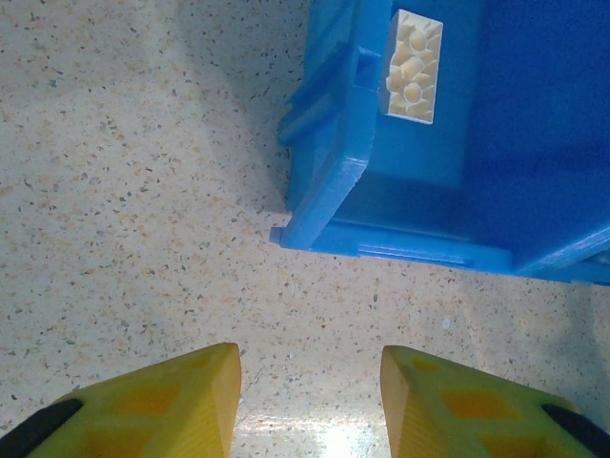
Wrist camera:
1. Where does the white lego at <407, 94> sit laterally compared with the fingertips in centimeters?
Right 5.9 cm.
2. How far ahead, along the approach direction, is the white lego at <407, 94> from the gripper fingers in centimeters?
17.6 cm.
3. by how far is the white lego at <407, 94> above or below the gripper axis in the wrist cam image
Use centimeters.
Up 4.2 cm.
